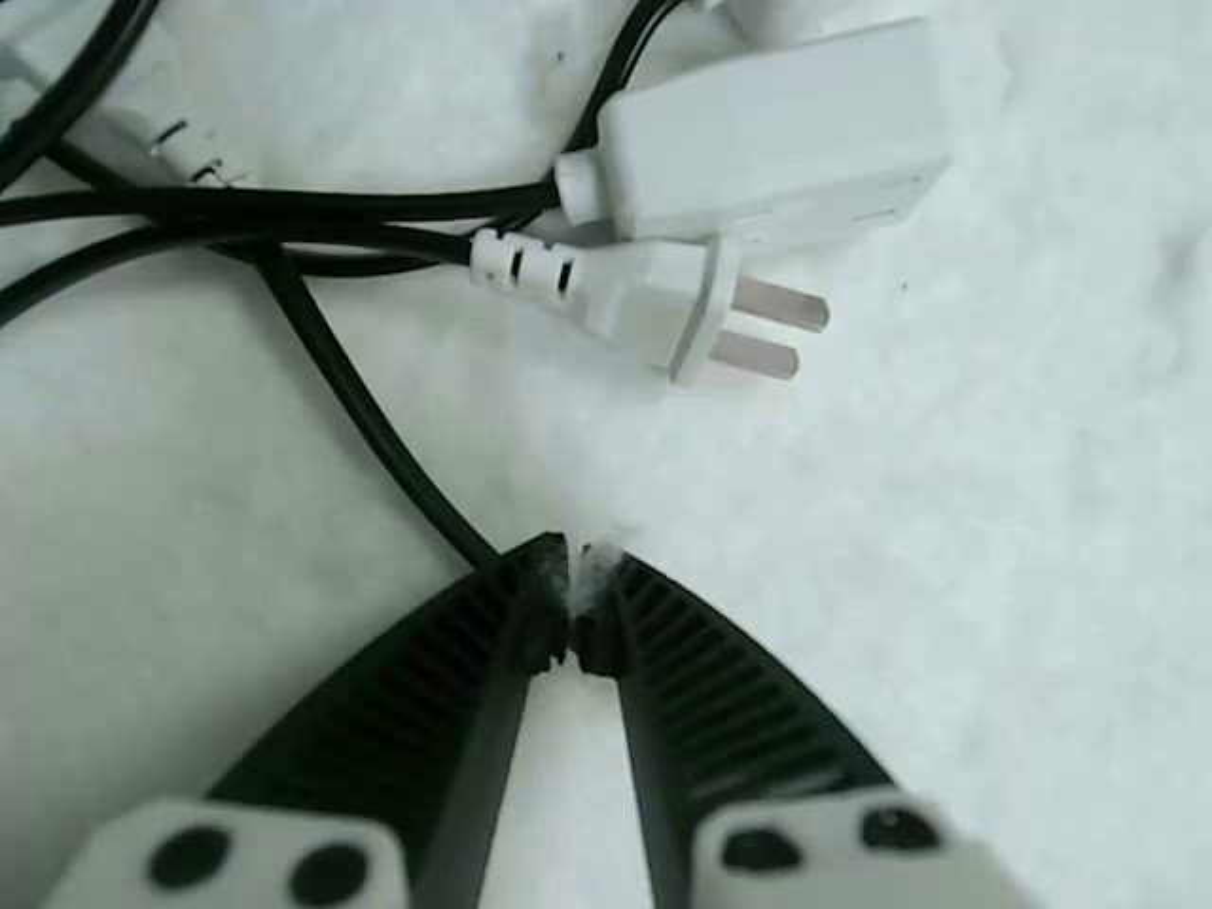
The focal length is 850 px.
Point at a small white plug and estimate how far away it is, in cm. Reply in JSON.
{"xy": [658, 298], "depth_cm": 12.7}
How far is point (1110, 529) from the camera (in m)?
0.15
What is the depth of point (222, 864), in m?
0.07
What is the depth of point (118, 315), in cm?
13.6
